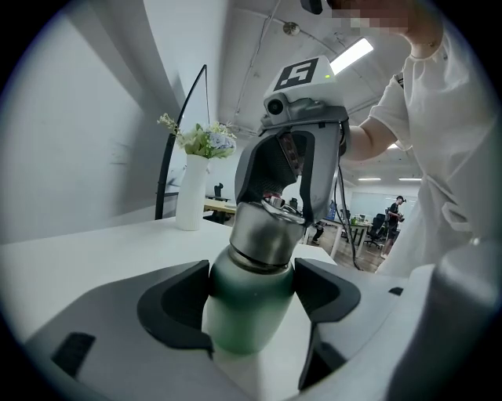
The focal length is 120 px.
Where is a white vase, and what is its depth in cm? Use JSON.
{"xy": [192, 191], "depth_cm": 34.5}
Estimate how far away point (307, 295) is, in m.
0.08
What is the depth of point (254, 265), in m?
0.08
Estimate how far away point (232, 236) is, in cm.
9.6
